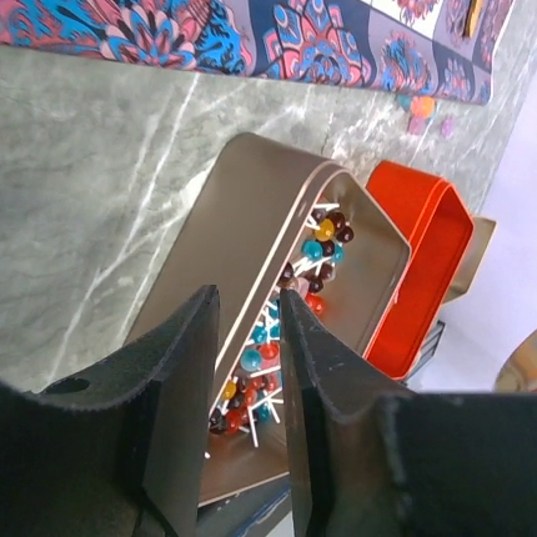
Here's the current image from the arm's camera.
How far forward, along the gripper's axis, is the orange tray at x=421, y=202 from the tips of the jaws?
18.2 centimetres.
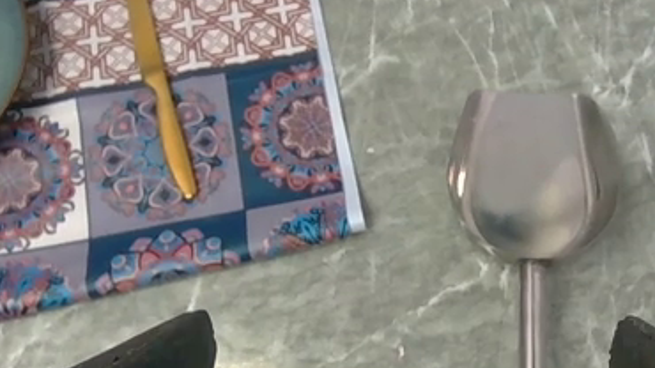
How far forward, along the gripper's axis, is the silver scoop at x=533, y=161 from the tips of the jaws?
30.2 centimetres.
